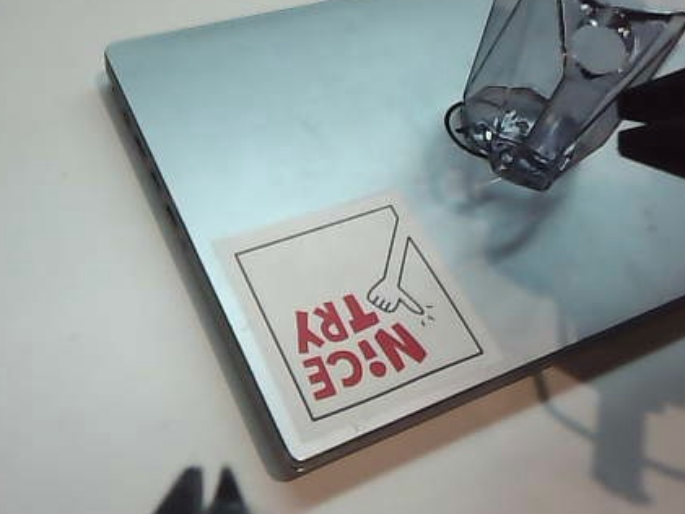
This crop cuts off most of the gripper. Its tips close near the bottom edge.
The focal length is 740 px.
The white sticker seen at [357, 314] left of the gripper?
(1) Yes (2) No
2
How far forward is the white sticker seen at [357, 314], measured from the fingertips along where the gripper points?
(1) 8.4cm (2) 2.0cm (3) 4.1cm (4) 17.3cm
4
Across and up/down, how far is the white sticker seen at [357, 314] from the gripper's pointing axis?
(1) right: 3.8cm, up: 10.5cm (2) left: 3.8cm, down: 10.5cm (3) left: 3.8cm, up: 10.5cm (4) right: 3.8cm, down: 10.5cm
4
